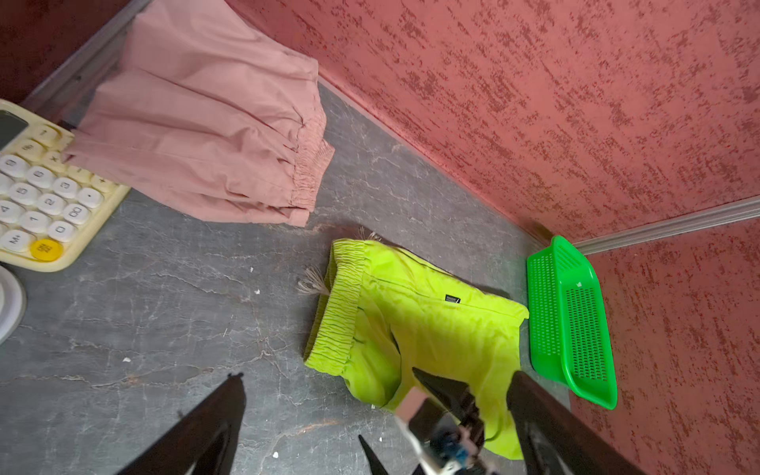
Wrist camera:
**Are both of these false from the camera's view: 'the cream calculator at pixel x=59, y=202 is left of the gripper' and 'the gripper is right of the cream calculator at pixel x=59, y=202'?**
no

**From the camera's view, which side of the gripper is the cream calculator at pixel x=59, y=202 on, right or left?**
left

